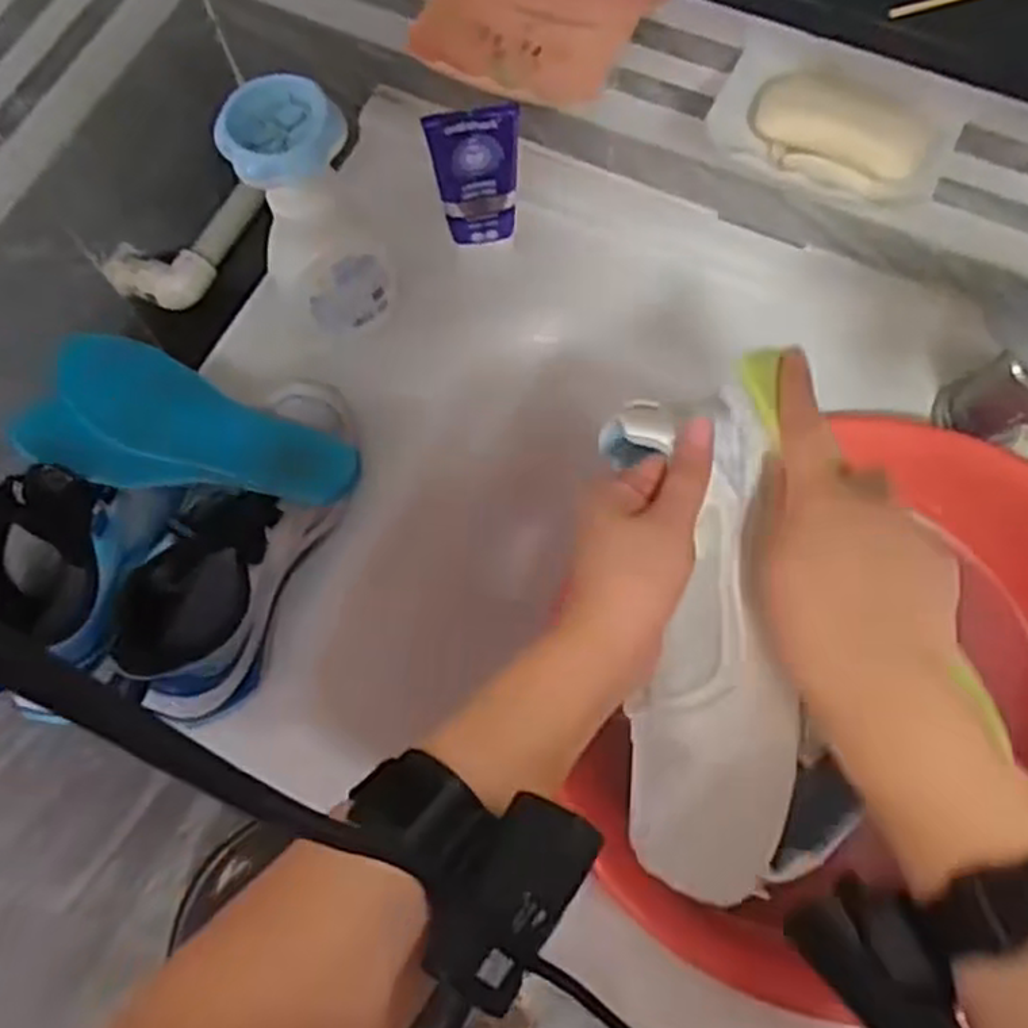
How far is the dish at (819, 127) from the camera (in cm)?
51.0
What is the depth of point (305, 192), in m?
0.557
